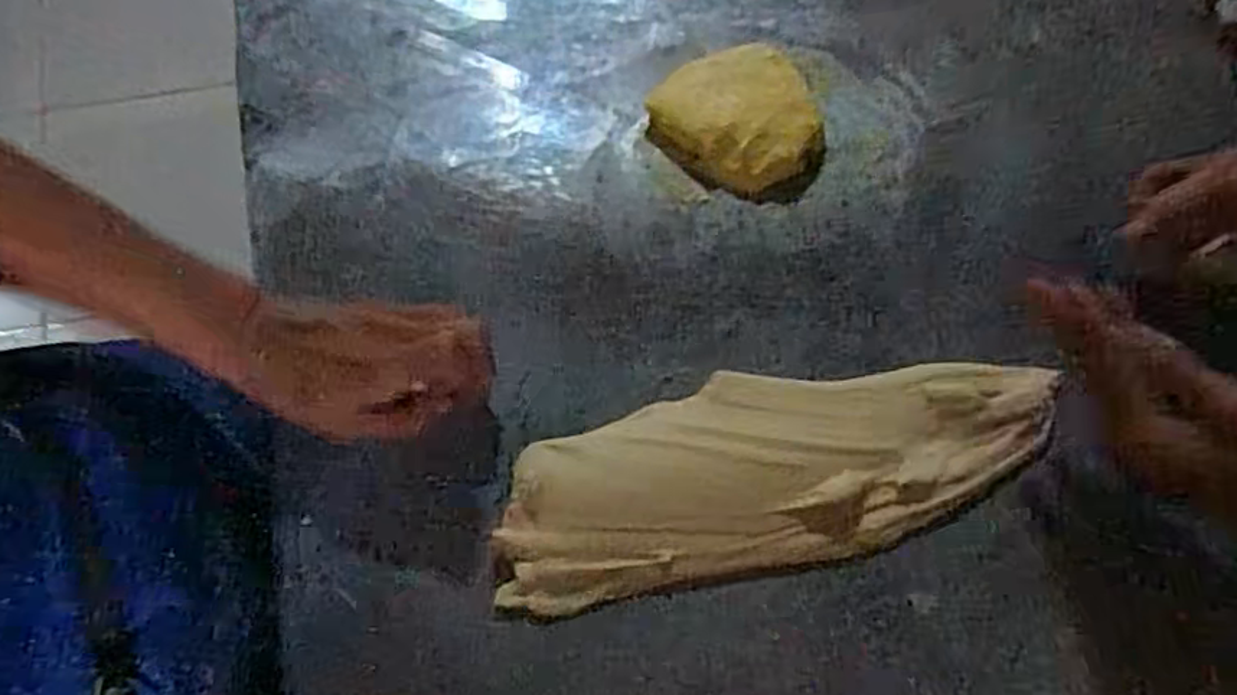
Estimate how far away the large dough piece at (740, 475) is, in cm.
47.1
